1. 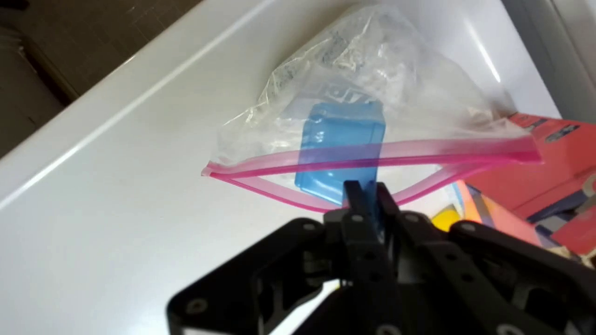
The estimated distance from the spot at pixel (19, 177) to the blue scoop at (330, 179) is 37 cm.
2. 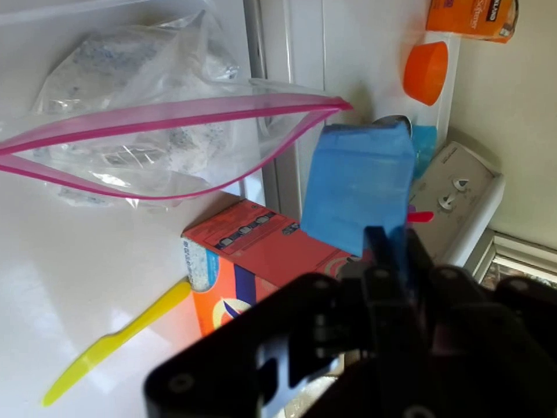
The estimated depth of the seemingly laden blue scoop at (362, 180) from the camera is 18 cm.
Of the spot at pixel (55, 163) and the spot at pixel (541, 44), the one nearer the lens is the spot at pixel (55, 163).
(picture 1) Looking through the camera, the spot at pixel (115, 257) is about 40 cm away.
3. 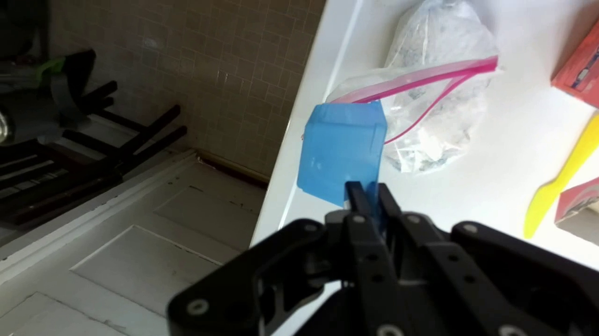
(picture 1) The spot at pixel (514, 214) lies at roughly 21 cm from the camera.
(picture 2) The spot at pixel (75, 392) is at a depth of 43 cm.
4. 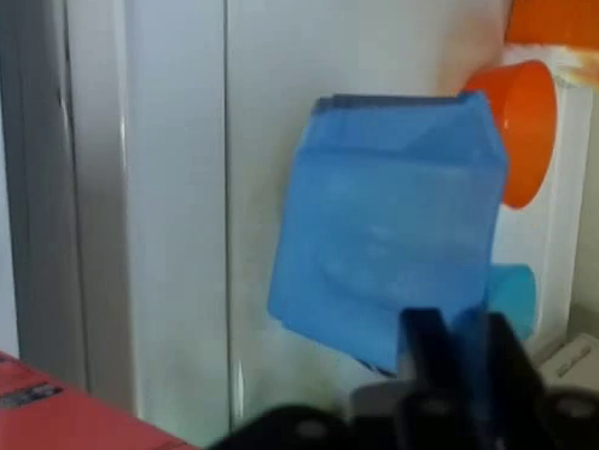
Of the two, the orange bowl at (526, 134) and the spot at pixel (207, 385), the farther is the orange bowl at (526, 134).
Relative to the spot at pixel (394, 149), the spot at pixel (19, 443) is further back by 9 cm.
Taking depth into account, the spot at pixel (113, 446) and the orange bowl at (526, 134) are 53 cm apart.
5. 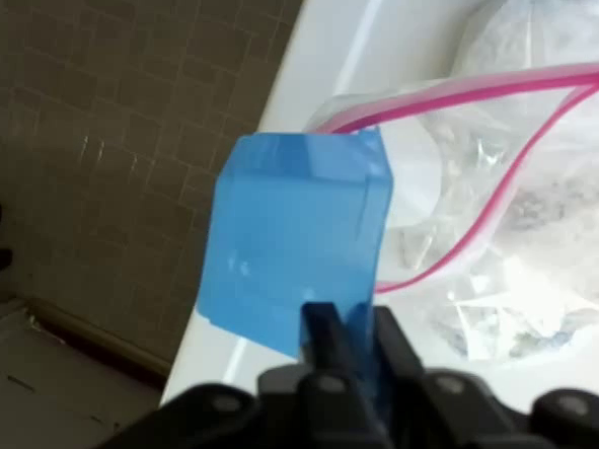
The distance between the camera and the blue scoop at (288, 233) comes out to 17 cm.
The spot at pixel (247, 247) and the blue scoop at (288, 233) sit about 1 cm from each other.
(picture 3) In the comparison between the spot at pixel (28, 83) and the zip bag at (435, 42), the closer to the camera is the zip bag at (435, 42).
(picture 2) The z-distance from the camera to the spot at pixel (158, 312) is 48 cm.
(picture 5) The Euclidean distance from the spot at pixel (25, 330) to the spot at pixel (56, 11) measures 65 cm.
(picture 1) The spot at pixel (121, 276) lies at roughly 40 cm from the camera.
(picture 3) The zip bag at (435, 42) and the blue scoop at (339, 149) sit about 27 cm from each other.
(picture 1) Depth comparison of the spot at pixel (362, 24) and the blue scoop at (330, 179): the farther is the spot at pixel (362, 24).
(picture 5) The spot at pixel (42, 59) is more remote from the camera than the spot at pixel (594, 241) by 103 cm.
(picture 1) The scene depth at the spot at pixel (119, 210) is 38 cm.
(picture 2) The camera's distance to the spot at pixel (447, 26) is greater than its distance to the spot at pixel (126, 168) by 41 cm.
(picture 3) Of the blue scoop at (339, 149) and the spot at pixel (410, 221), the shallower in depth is the spot at pixel (410, 221).
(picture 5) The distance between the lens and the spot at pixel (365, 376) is 15 cm.
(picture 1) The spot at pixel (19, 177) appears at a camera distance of 36 cm.
